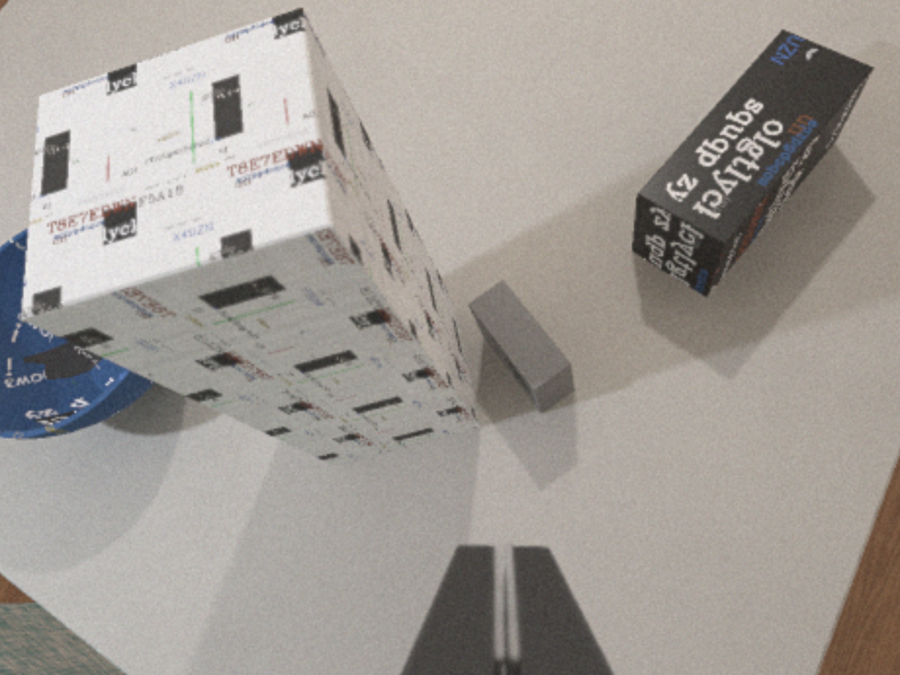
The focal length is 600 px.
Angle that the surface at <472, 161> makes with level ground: 0 deg
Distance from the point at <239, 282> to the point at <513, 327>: 16.8 cm
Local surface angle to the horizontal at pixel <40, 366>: 49 deg
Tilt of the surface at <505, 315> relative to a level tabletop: 0 deg
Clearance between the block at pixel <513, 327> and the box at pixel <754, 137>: 8.1 cm
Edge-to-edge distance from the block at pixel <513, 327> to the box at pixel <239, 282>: 1.3 cm
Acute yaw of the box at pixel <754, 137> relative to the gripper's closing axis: 49 deg
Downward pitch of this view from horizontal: 63 deg
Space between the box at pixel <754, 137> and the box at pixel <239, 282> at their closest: 11.4 cm
